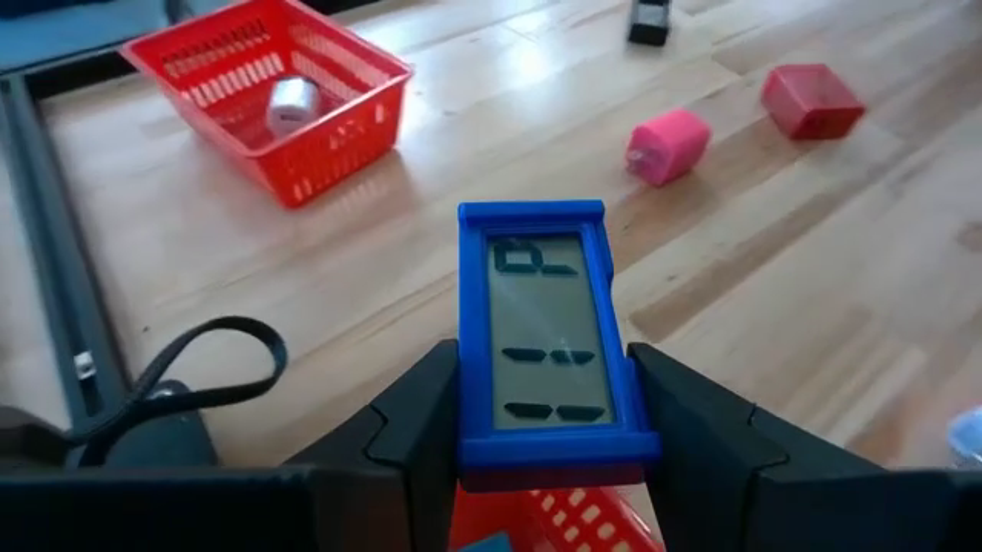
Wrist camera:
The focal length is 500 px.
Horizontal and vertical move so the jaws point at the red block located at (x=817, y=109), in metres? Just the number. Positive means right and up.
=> (0.211, 0.050)
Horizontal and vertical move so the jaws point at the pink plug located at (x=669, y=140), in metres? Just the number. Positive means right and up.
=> (0.096, 0.032)
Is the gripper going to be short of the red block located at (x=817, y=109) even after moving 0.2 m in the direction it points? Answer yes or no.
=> Yes
